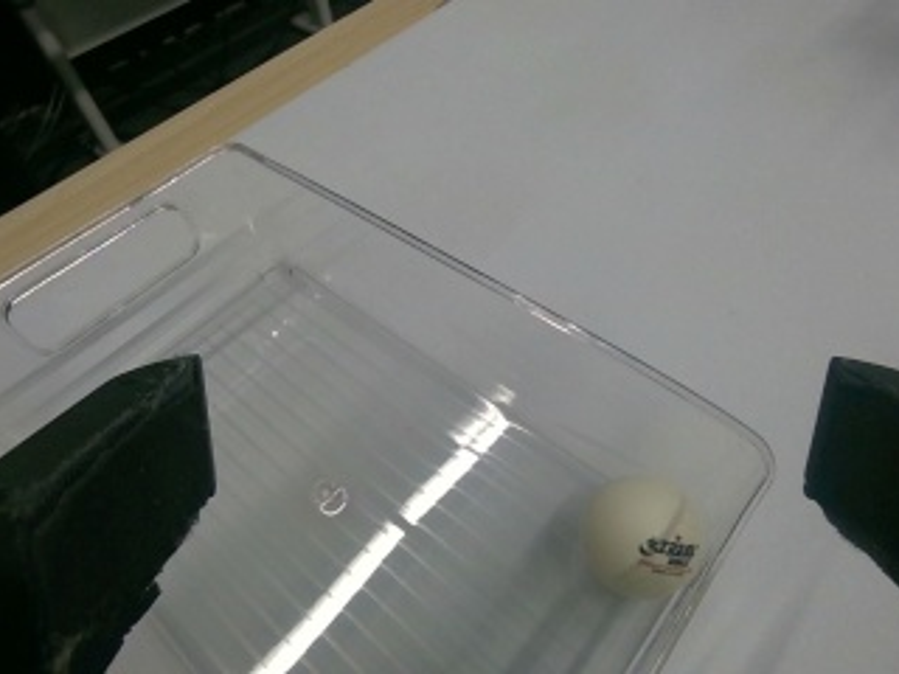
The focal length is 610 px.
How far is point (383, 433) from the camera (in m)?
0.272
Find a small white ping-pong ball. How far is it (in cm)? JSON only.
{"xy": [641, 537], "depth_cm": 19.1}
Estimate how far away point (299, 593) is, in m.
0.232
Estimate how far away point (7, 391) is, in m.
0.305
